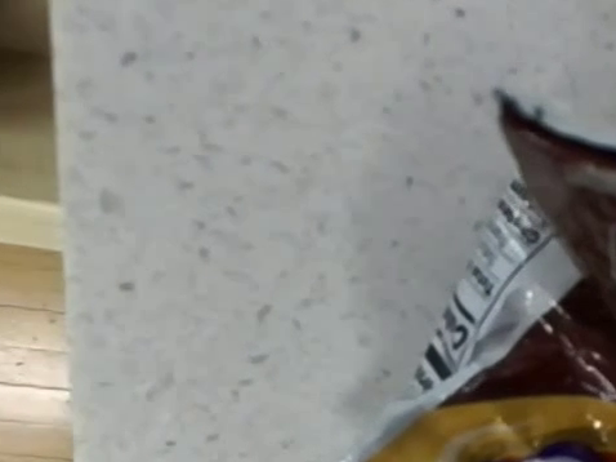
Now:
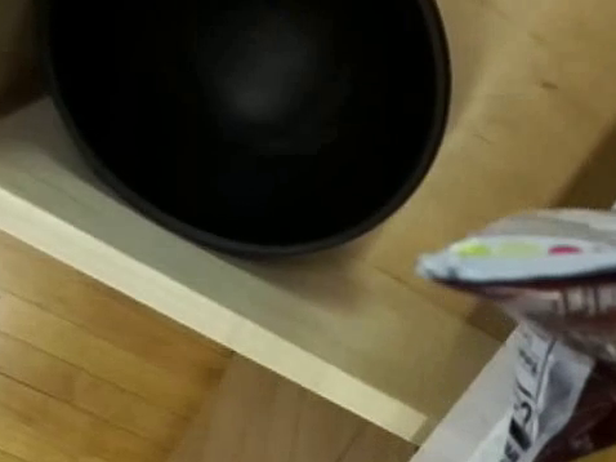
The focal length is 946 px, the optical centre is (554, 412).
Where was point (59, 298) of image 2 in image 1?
hidden
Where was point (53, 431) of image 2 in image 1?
hidden
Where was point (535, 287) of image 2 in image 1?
moved
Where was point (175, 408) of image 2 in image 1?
hidden
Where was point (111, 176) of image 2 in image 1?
out of view
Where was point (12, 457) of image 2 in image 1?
out of view
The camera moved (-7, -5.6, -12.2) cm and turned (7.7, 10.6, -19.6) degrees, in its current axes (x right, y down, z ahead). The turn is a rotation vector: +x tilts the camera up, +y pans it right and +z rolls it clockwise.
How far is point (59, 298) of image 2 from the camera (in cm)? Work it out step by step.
Match in image 1: hidden, so can't triangulate
Estimated depth ≈ 112.2 cm
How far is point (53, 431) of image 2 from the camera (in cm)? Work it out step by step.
Match in image 1: hidden, so can't triangulate
Estimated depth ≈ 122.5 cm
